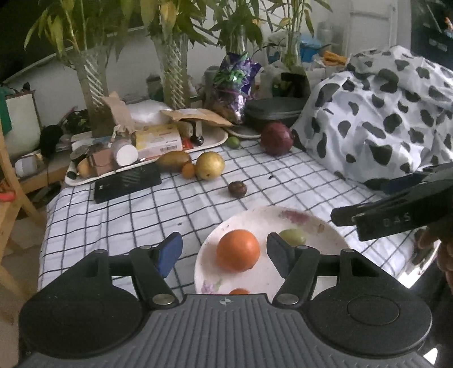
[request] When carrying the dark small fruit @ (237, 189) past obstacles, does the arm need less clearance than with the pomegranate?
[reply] yes
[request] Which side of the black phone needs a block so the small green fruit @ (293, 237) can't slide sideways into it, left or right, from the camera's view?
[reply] right
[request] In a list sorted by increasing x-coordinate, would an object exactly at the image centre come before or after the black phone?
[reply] after
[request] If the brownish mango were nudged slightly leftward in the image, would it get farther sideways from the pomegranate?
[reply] yes
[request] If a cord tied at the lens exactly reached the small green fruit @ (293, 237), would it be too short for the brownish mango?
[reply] yes
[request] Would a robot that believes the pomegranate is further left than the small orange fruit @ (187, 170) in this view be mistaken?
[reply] yes
